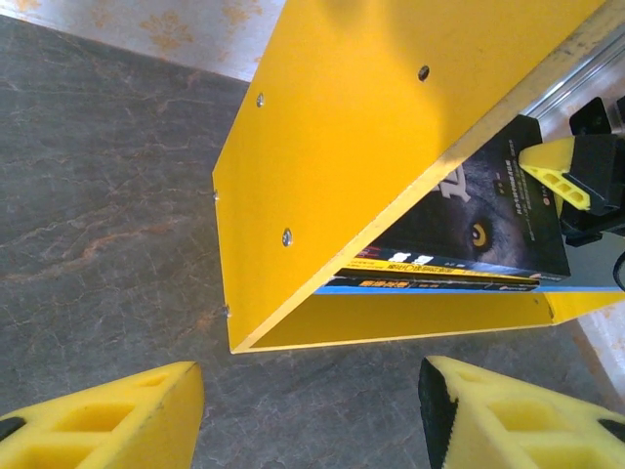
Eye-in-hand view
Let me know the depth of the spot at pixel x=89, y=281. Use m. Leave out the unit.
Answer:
0.310
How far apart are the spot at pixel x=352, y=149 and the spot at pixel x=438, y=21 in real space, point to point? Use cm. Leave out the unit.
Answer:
6.7
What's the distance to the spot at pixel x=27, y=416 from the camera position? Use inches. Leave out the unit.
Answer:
2.6
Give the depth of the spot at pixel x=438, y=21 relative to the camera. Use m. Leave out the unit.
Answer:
0.147
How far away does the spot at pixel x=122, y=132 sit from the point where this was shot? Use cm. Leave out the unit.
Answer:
39.9
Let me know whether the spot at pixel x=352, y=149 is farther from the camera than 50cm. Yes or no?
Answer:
no
